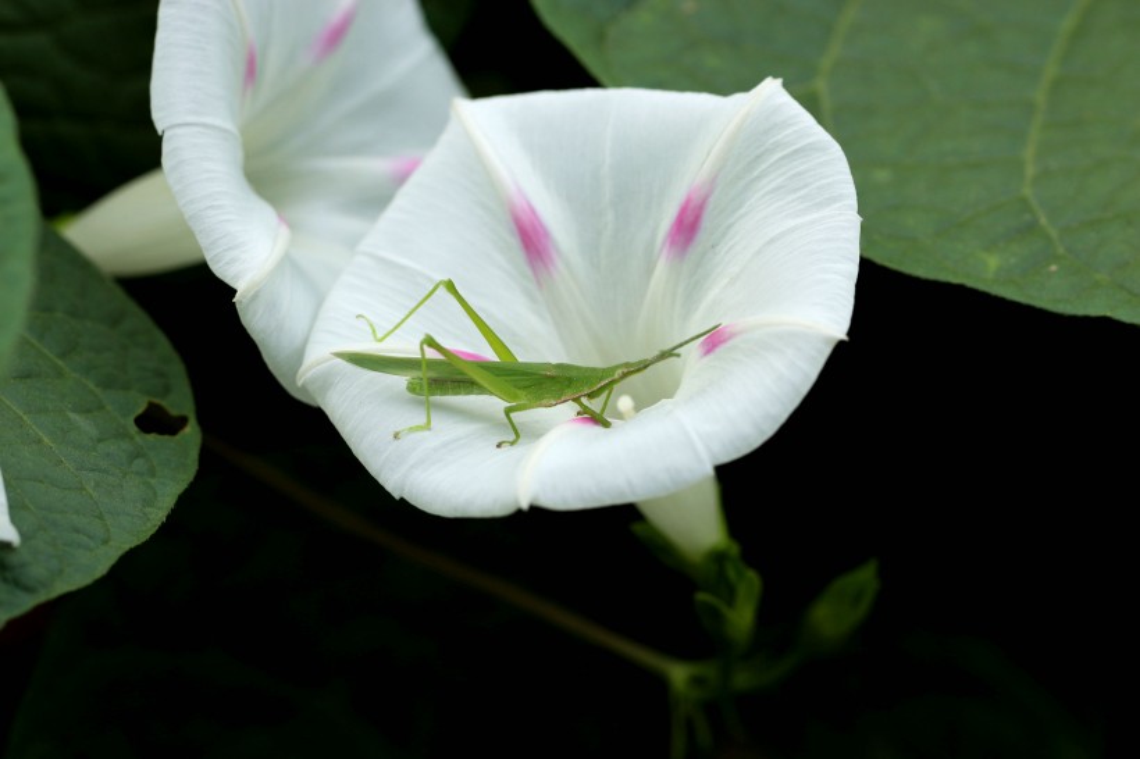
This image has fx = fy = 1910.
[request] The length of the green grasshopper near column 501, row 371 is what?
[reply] 41 millimeters
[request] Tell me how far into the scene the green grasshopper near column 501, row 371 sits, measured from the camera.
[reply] 206 millimeters
